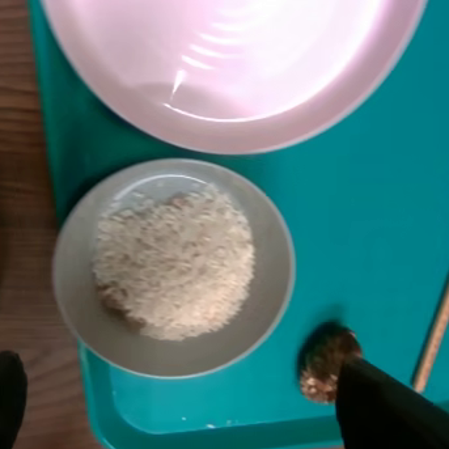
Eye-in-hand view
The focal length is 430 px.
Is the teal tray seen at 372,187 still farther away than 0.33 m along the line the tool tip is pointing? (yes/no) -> No
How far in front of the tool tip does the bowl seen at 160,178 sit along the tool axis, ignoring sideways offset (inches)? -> 6.1
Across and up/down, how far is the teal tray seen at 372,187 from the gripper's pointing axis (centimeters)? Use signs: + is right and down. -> [+11.6, +2.2]
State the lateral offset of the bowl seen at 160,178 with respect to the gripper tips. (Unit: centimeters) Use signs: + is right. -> -1.2
